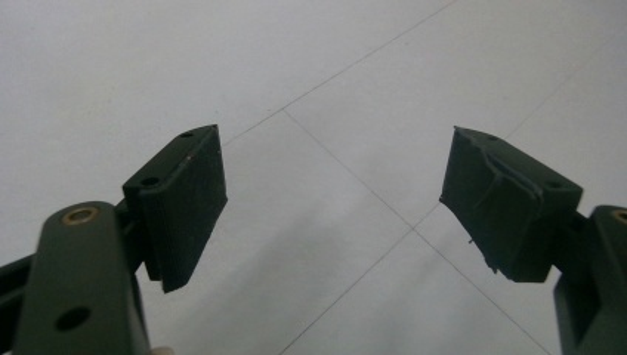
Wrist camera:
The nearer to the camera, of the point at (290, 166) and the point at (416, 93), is the point at (290, 166).
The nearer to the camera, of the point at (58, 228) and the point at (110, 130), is the point at (58, 228).
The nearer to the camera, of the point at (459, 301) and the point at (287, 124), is the point at (459, 301).
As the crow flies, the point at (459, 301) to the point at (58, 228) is 5.1in.
